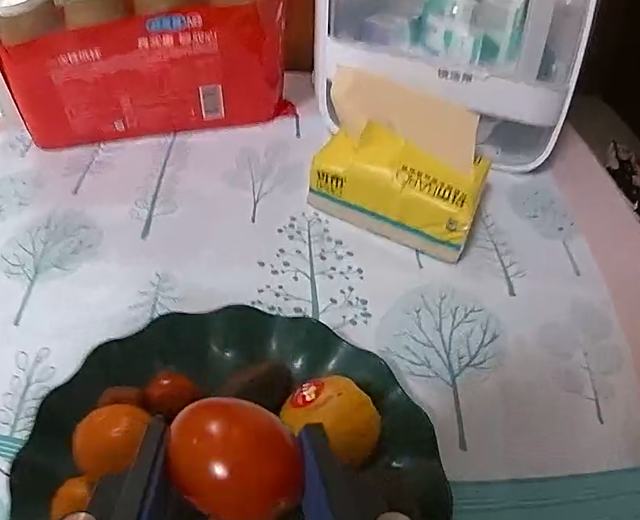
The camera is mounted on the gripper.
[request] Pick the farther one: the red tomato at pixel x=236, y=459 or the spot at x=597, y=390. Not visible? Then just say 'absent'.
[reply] spot at x=597, y=390
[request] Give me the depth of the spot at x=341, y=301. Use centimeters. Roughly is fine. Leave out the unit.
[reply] 33
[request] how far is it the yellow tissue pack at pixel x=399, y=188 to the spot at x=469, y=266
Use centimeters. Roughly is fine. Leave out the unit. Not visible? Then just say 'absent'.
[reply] 9
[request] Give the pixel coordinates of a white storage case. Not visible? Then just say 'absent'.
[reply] x=452, y=14
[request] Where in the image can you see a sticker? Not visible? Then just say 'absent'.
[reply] x=308, y=394
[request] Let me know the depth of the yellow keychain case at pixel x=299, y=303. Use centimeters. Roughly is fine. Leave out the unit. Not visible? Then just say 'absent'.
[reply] absent
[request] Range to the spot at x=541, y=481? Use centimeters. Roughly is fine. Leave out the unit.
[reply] 25
